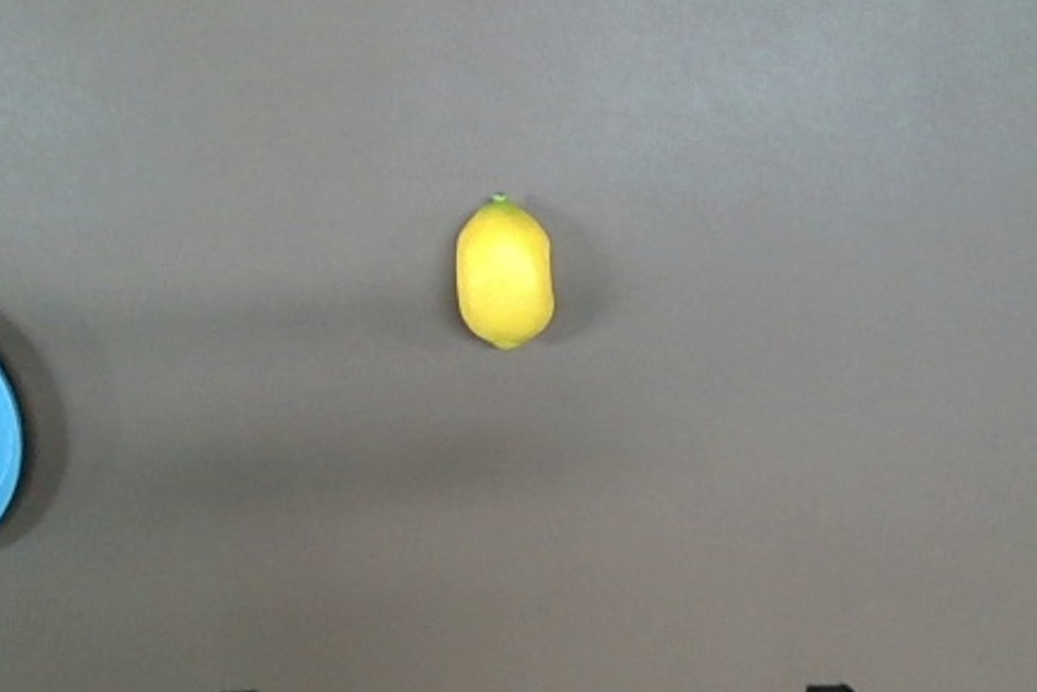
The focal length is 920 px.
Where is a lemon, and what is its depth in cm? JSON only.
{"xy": [505, 288], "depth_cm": 53.5}
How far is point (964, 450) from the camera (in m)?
0.616
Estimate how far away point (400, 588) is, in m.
0.639
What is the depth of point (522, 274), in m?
0.533
